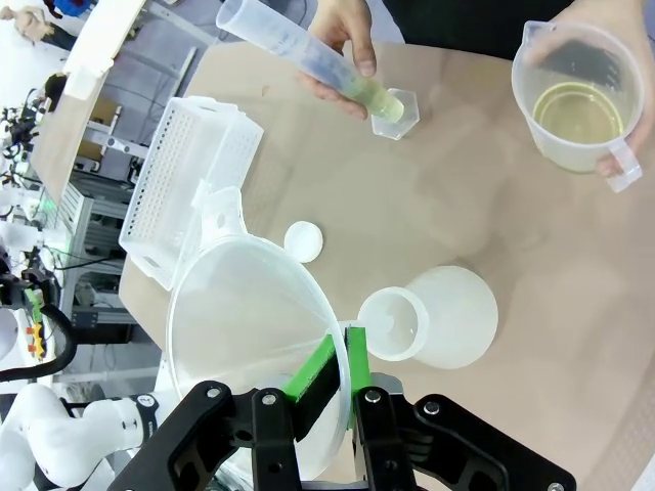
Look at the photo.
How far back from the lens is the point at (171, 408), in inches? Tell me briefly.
From where the picture was taken, the point at (171, 408) is about 26.9 in away.
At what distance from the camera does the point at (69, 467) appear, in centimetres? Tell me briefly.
The point at (69, 467) sits 42.0 cm from the camera.
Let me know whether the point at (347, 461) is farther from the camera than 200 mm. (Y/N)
Y
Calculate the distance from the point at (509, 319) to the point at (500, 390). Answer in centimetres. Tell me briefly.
The point at (509, 319) and the point at (500, 390) are 7.3 cm apart.
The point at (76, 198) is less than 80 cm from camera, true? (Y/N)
N
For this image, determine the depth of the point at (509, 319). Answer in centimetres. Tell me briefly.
The range from the camera to the point at (509, 319) is 33.7 cm.
